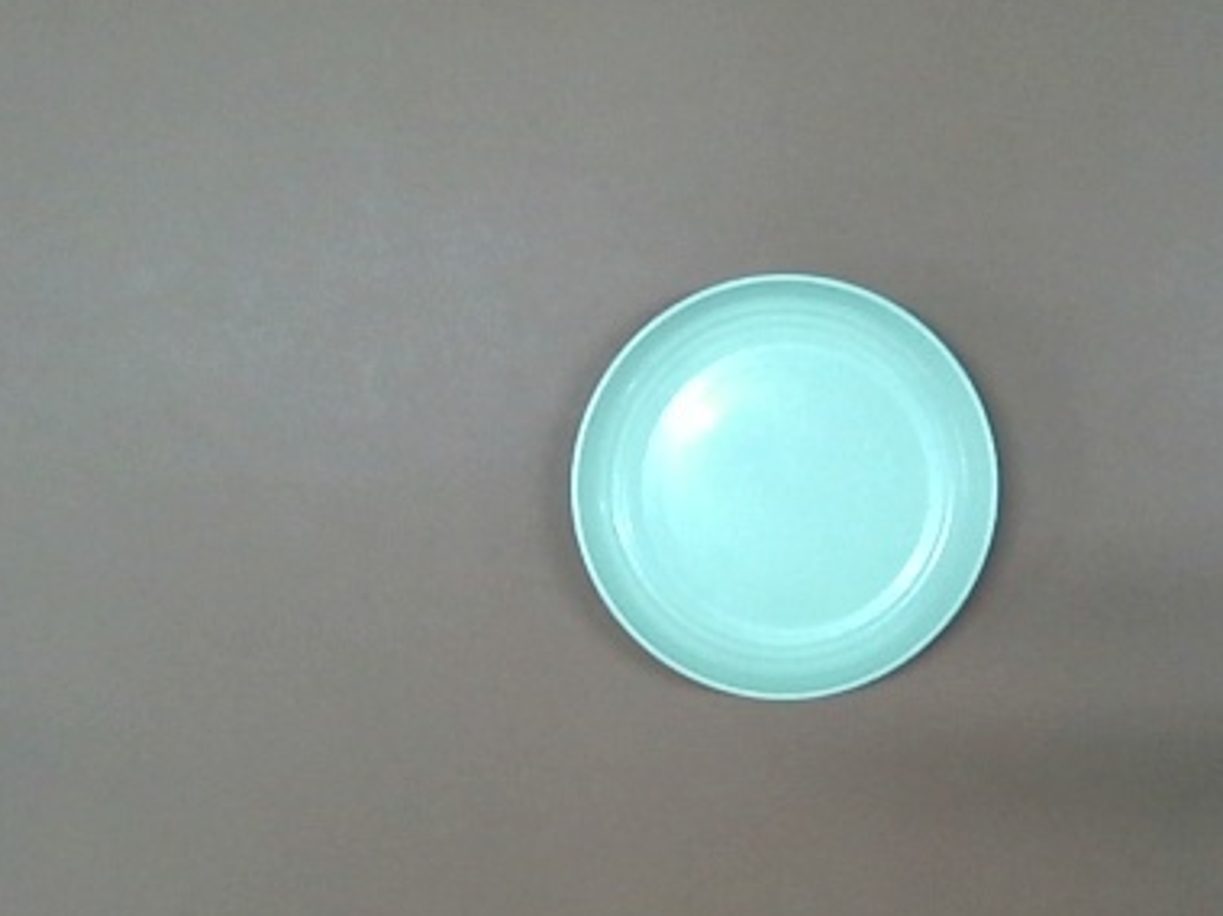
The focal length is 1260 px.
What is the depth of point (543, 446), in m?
0.615
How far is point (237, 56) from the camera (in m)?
0.597
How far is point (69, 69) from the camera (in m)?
0.601
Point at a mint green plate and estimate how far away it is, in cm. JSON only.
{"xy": [788, 469], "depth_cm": 60.6}
